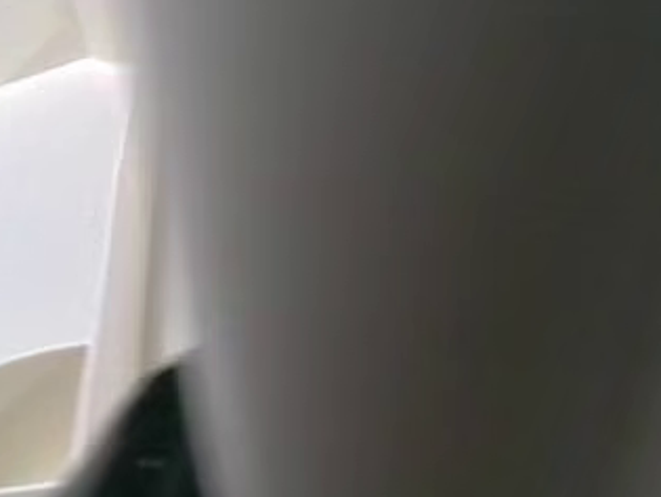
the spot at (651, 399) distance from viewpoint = 5 cm
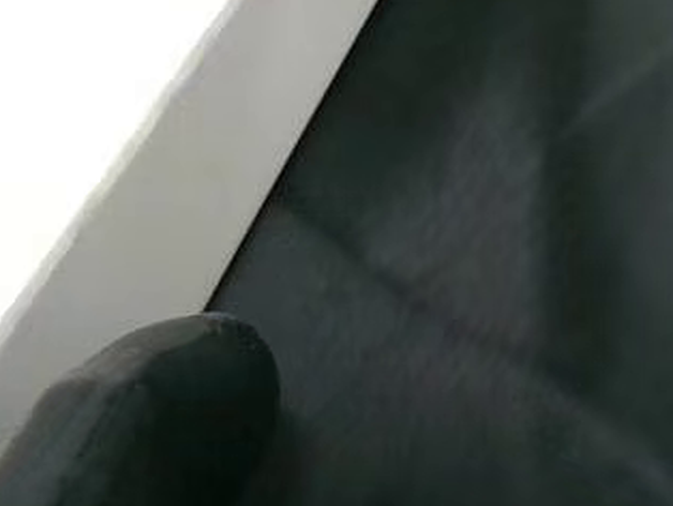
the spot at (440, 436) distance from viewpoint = 11 cm
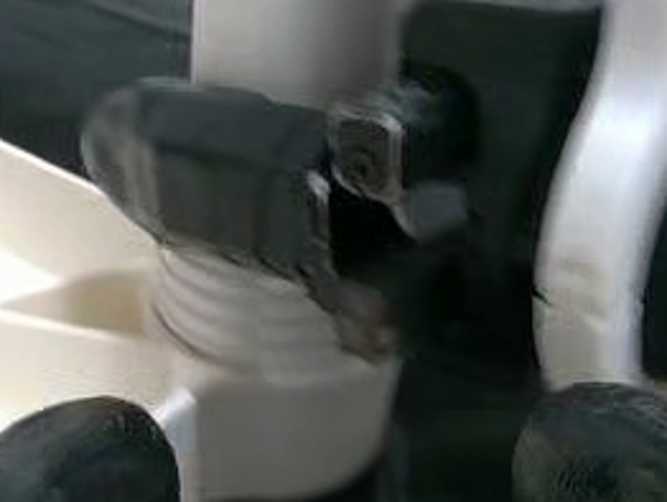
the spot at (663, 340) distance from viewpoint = 12 cm
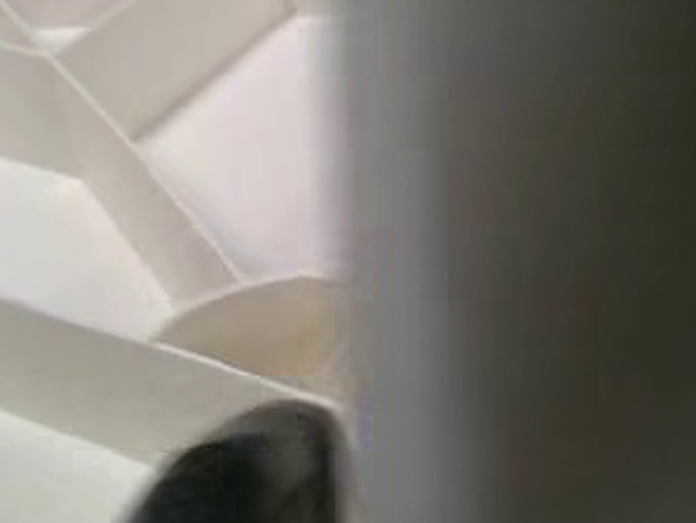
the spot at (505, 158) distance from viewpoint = 7 cm
